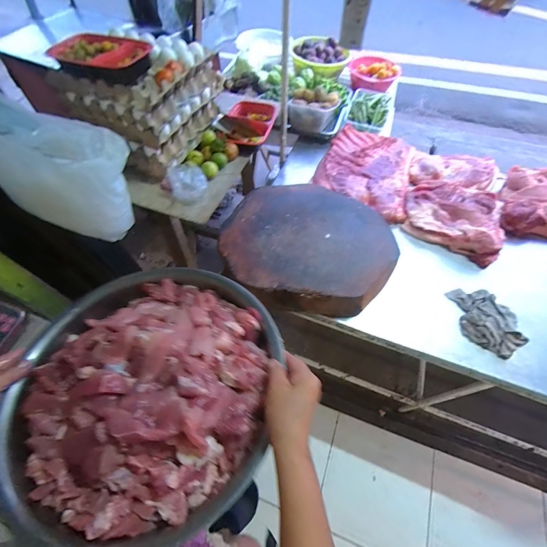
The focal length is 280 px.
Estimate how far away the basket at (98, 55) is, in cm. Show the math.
Opposite edges: (46, 51), (151, 64)
True size ~ 24.7 cm
Size in pixels = sqrt((151 - 46)**2 + (64 - 51)**2) = 106 px
Depth = focal length * true size / size in pixels = 280 * 24.7 / 106 = 65.2 cm
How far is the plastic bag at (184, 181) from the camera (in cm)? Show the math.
Opposite edges: (165, 180), (207, 180)
True size ~ 11.0 cm
Size in pixels = 207 - 165 = 42 px
Depth = focal length * true size / size in pixels = 280 * 11.0 / 42 = 73.3 cm
